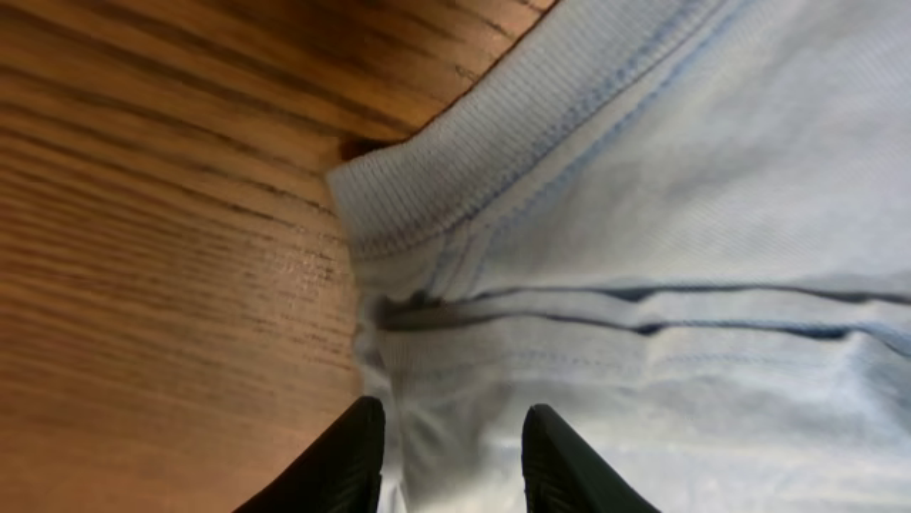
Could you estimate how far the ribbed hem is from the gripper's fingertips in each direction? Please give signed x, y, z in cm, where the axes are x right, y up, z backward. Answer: (-0.8, 4.7, 0.4)
